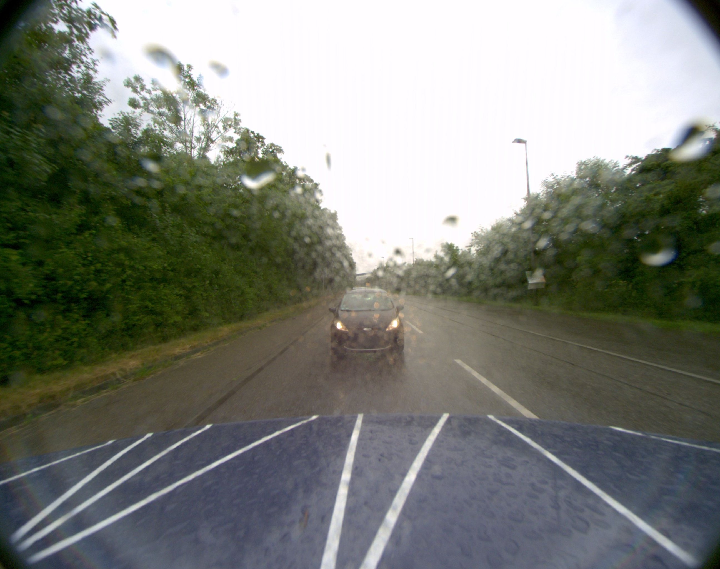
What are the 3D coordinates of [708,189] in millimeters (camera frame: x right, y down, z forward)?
(10993, -3079, 8010)

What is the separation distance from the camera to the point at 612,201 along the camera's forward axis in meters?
10.1

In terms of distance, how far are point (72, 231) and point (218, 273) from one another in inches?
207

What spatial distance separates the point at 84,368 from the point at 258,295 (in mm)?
7562

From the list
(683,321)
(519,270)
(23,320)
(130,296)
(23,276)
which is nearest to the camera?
(23,276)

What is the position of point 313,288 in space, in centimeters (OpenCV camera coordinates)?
(-498, 12, 2616)

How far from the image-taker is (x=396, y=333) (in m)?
5.86

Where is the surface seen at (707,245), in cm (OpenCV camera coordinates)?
(1162, -139, 849)

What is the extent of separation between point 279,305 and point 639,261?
1889cm

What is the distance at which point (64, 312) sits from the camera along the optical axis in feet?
15.2

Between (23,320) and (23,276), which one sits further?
(23,320)

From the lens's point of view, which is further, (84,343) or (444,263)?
(444,263)

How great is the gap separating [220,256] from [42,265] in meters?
6.52

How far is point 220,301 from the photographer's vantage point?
9404 millimetres

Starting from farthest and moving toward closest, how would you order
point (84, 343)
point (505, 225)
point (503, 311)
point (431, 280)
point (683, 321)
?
point (431, 280), point (505, 225), point (503, 311), point (683, 321), point (84, 343)

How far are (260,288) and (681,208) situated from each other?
56.4 feet

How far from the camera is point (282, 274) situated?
19694mm

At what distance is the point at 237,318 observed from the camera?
34.6ft

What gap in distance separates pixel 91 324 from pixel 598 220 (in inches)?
683

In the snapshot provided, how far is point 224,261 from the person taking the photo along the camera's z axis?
1084 cm

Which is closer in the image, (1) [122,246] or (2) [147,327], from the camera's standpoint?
(1) [122,246]

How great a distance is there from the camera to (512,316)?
485 inches

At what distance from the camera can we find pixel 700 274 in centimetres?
795
